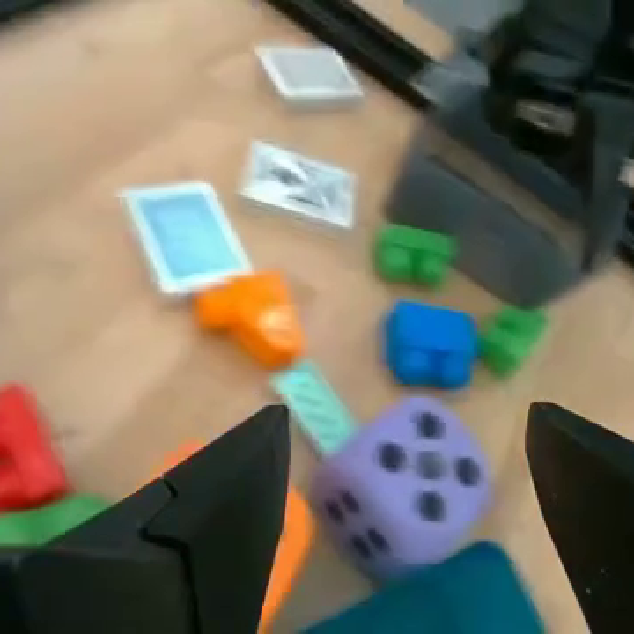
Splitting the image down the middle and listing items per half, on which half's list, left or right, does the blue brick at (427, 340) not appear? left
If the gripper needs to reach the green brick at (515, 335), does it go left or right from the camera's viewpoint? right
